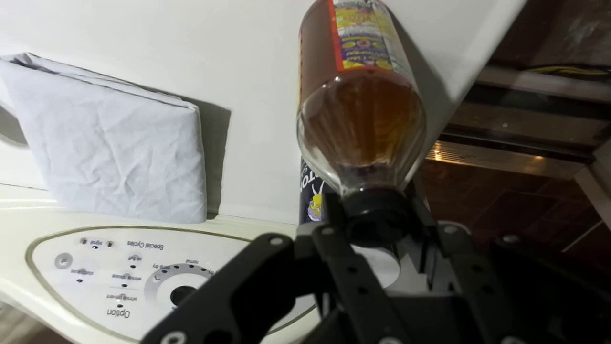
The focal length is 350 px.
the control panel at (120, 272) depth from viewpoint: 41.6 cm
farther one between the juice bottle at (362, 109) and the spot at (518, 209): the spot at (518, 209)
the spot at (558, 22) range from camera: 112.4 cm
